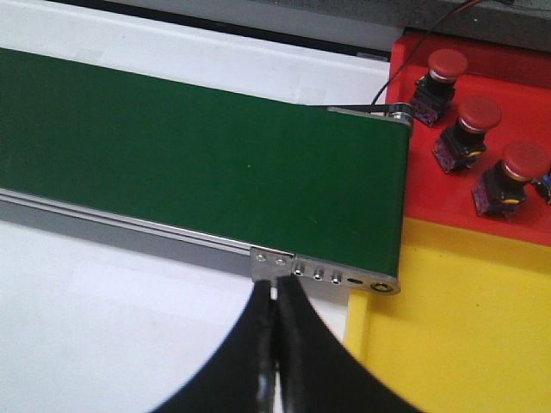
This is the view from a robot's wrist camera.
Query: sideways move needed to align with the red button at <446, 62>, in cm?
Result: 16.4 to the right
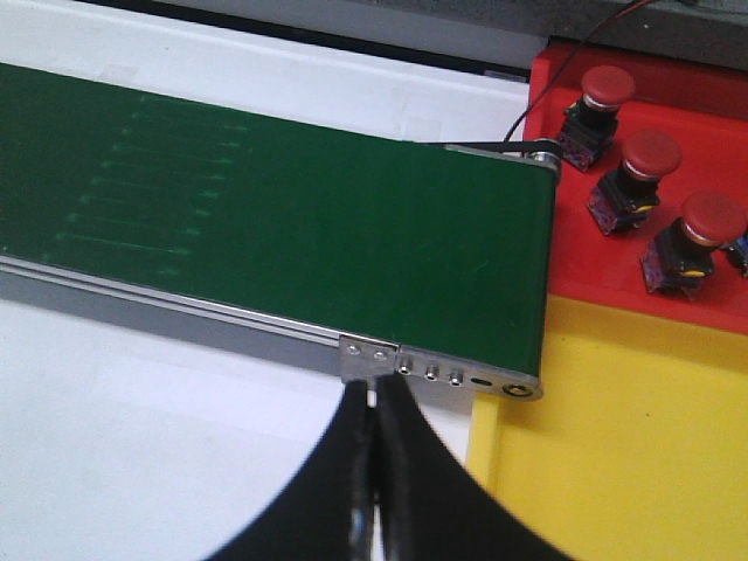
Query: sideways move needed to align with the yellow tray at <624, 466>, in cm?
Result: 14.8 to the right
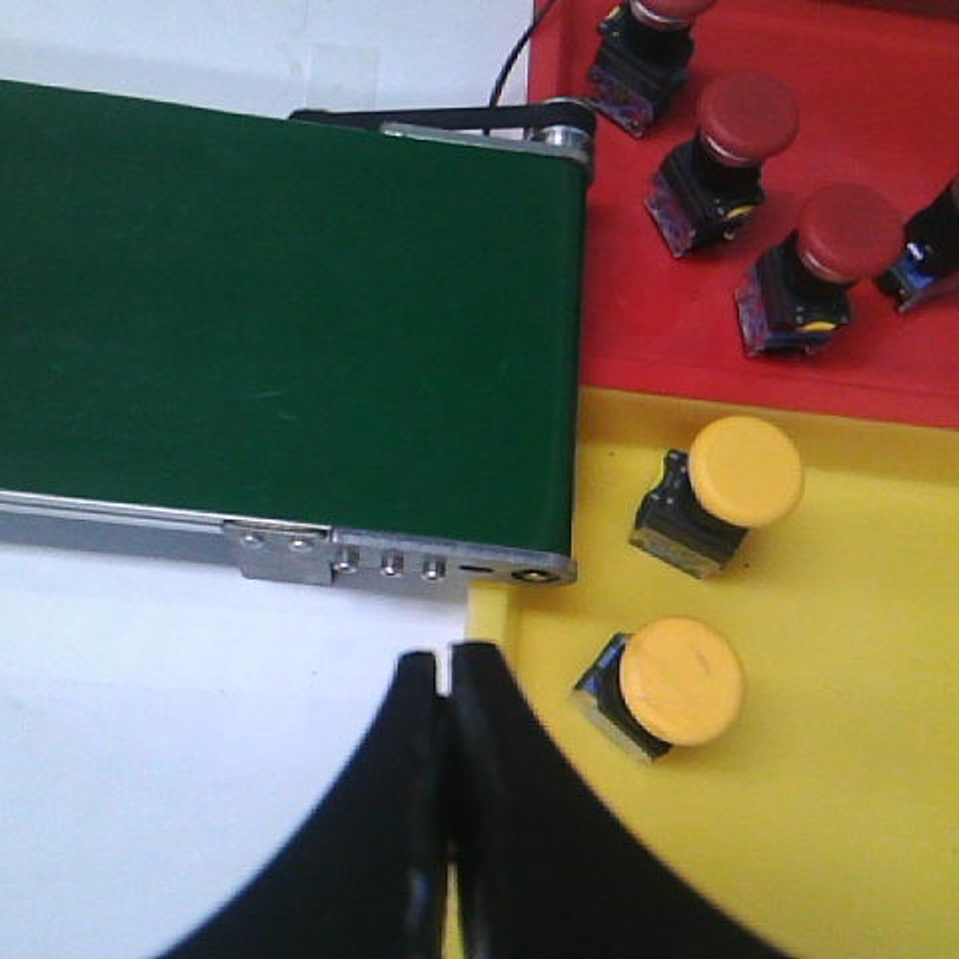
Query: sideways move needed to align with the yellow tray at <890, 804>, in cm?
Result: 15.9 to the right
